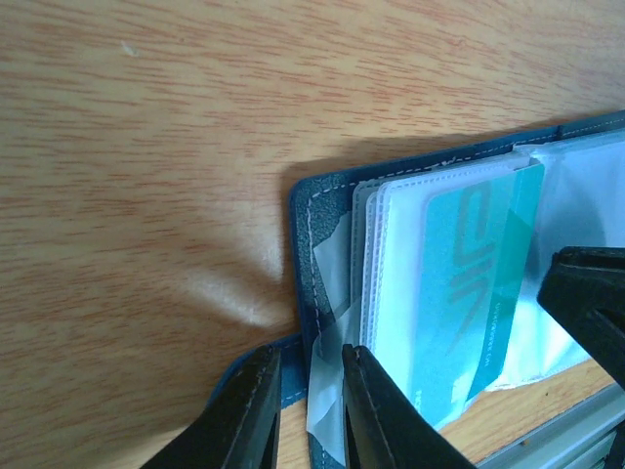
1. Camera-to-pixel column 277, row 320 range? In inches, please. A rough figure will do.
That's 4 inches.
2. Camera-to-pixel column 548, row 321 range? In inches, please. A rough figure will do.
Maybe 6 inches.
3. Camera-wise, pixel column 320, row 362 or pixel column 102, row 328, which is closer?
Pixel column 102, row 328 is closer to the camera.
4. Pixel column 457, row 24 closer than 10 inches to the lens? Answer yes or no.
Yes.
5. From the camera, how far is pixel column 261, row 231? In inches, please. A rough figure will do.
About 3 inches.
